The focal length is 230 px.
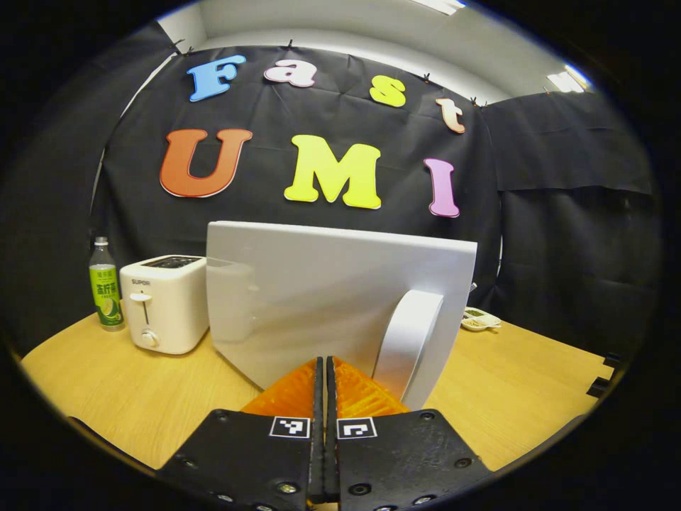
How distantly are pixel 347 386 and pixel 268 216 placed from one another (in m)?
0.627

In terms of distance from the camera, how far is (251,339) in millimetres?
213

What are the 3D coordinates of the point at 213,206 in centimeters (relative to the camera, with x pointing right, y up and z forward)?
(-37.8, 17.0, 59.0)

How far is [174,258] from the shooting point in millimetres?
360

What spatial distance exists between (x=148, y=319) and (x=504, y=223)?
4.393 ft

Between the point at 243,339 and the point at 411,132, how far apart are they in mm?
1001

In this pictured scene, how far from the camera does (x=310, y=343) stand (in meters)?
0.164

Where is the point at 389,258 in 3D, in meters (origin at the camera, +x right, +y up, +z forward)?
(0.031, -0.002, 0.140)

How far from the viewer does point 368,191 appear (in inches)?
29.44

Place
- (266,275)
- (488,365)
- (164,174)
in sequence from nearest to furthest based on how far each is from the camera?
(266,275) → (488,365) → (164,174)

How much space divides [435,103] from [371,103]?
16.56 inches

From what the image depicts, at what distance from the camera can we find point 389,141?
0.772 metres

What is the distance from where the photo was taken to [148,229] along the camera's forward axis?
1.689 feet

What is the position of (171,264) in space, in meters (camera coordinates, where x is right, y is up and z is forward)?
(-0.287, -0.016, 0.307)

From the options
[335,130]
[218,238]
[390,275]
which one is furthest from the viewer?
[335,130]

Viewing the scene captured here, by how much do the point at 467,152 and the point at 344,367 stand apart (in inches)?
47.68

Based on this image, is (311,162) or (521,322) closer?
(311,162)

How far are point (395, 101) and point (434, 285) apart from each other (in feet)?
3.473

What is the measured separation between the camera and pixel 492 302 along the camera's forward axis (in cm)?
93.9

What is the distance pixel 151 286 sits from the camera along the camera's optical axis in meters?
0.230

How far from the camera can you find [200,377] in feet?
0.740

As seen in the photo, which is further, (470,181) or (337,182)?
(470,181)

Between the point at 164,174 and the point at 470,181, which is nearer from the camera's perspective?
the point at 164,174
